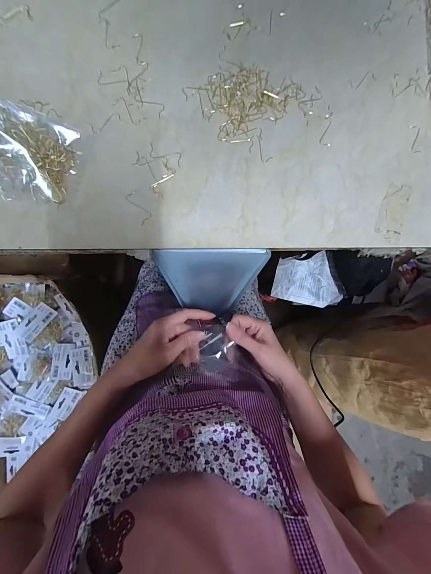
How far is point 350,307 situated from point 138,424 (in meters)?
0.647

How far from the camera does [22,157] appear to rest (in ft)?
0.867

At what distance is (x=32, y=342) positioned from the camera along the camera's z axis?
658 mm

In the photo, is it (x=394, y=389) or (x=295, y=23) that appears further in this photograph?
(x=394, y=389)

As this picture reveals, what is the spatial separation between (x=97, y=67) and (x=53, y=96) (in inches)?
2.42

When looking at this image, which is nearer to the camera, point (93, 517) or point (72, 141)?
point (93, 517)

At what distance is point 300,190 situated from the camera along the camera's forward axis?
0.310 metres

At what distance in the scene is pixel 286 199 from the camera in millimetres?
308

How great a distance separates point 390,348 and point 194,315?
1.254 ft

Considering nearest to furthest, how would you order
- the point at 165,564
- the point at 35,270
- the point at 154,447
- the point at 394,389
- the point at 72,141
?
the point at 165,564 → the point at 154,447 → the point at 72,141 → the point at 394,389 → the point at 35,270

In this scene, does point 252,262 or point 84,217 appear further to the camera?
point 252,262

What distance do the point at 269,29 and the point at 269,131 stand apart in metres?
0.131

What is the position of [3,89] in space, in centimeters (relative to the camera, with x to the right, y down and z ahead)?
(-23.3, -21.8, 27.3)

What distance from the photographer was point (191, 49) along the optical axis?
301 mm

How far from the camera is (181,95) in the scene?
299mm

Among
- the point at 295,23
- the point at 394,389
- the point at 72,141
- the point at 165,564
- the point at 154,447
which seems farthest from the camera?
the point at 394,389

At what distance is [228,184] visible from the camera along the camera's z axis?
0.303 metres

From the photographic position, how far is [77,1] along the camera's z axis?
29.0cm

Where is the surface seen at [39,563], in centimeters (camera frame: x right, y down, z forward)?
(-12.6, 19.8, 17.8)

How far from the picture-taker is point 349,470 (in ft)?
1.069

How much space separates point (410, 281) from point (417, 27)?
0.443 m

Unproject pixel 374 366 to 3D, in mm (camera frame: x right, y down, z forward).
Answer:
(325, 163, 508)

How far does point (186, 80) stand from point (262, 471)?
1.382 feet
